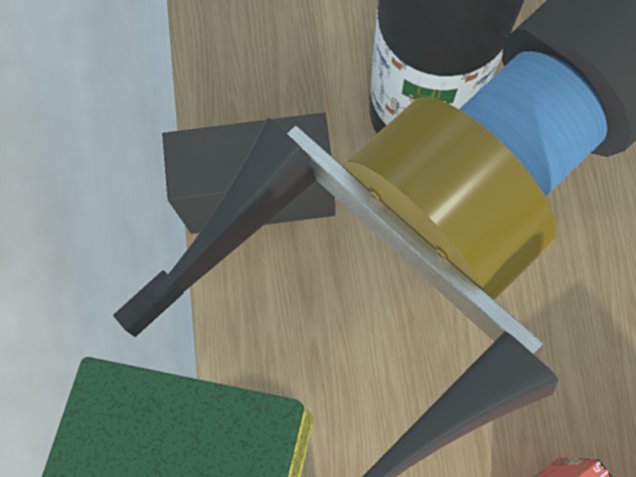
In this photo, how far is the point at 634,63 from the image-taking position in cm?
29.5

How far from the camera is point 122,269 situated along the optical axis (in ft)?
2.616

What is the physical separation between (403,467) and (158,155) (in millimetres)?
844

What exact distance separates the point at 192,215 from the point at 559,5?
363mm

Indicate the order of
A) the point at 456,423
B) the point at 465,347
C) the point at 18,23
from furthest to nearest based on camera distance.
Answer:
the point at 465,347 → the point at 18,23 → the point at 456,423

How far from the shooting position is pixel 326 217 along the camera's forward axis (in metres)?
0.664

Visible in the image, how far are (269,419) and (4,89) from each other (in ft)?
1.155

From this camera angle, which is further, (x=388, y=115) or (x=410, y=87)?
(x=388, y=115)

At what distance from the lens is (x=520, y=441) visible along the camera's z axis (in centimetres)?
61.8

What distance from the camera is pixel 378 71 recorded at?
58.3cm

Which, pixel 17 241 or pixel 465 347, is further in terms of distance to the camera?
pixel 465 347

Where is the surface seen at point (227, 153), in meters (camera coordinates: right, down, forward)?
(-0.064, -0.060, 0.578)

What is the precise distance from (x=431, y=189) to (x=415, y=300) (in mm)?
378

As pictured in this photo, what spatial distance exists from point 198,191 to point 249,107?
0.143m

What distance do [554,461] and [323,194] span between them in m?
0.262

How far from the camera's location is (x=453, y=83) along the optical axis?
536 millimetres

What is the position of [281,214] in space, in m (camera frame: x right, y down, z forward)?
(-0.028, -0.019, 0.640)

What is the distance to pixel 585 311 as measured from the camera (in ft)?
2.102

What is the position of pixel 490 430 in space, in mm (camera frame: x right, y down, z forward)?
(130, 145, 621)

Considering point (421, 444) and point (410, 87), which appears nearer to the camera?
point (421, 444)

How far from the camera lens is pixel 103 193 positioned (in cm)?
76.0

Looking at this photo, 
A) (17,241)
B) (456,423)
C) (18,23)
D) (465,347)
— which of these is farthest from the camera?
(465,347)

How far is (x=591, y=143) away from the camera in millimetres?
309
